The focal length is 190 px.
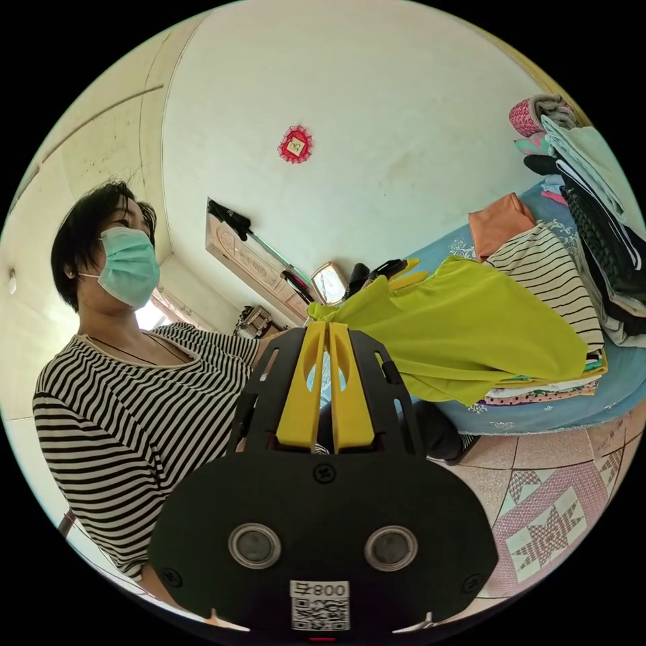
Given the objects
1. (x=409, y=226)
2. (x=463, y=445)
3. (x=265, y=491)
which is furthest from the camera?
(x=409, y=226)

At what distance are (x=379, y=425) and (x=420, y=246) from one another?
1416mm

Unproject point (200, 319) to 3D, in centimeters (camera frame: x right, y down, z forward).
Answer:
(-278.1, -23.4, 363.8)

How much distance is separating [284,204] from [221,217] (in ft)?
3.218

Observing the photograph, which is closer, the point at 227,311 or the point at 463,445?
the point at 463,445

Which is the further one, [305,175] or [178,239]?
[178,239]

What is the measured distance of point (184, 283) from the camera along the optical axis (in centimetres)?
350.3

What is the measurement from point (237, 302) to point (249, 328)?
3.384 feet

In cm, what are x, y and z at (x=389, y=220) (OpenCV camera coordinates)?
(42.8, -75.1, 113.6)

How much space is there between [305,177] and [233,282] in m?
2.556

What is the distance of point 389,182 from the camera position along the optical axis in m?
0.930

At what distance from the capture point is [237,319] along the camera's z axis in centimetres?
406.5

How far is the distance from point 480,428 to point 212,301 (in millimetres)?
4694

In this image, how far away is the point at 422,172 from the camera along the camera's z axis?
2.561 feet

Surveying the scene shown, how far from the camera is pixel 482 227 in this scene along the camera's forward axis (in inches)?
23.95

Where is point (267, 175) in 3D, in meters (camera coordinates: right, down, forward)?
(-0.504, -1.300, 1.247)

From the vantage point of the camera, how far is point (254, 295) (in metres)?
3.127

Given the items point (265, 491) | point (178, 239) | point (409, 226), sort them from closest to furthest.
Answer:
point (265, 491) < point (409, 226) < point (178, 239)

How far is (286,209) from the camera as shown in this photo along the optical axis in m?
1.461

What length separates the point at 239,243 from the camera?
221.3 centimetres

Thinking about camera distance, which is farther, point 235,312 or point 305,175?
point 235,312

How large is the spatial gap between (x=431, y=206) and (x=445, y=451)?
4.299 feet

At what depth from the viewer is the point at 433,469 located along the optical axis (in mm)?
44
